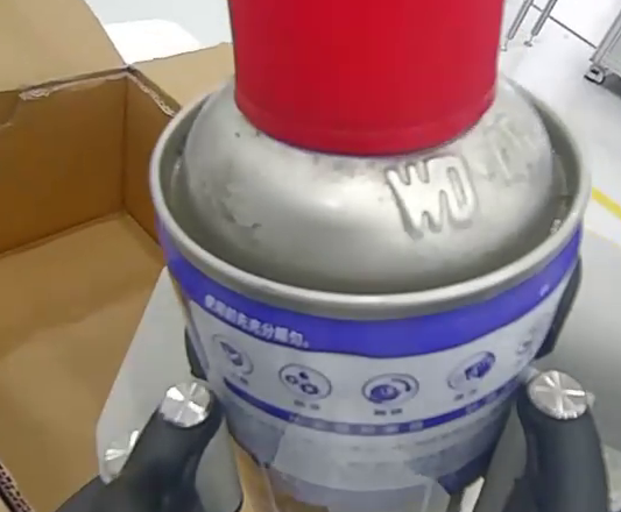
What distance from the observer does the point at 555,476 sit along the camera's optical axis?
0.238ft

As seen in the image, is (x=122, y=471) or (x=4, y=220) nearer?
(x=122, y=471)

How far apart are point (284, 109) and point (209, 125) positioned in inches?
0.65

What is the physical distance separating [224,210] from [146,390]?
42 mm

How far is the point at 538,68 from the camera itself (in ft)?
10.275

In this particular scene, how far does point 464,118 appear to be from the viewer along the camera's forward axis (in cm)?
6.9

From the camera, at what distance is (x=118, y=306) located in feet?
1.627

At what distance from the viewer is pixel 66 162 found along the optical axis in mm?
488

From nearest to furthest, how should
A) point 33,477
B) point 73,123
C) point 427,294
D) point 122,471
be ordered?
point 427,294 → point 122,471 → point 33,477 → point 73,123

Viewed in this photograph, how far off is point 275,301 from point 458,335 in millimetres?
23

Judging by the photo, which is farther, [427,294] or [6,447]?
[6,447]

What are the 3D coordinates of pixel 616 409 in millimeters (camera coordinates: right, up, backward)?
(48, -25, -83)

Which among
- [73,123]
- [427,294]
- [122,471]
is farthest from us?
[73,123]

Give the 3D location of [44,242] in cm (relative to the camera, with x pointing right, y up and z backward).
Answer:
(-24.2, 1.1, -52.2)

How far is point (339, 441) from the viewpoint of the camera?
8.1cm

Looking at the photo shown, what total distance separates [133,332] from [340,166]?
449 mm

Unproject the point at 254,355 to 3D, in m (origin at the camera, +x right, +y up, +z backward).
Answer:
(-0.008, -0.014, -0.076)

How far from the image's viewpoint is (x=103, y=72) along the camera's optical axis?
45.8cm

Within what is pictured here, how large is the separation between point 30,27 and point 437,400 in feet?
1.577

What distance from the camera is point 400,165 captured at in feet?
0.222

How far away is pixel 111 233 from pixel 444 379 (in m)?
0.522

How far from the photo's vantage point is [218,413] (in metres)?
0.091
